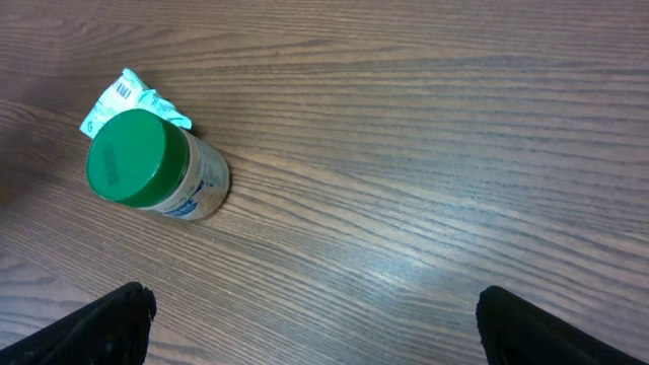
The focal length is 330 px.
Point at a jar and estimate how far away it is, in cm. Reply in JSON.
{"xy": [156, 171], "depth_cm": 21.0}
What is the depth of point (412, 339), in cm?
21.8
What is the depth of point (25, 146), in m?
0.377
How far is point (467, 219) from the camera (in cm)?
23.0
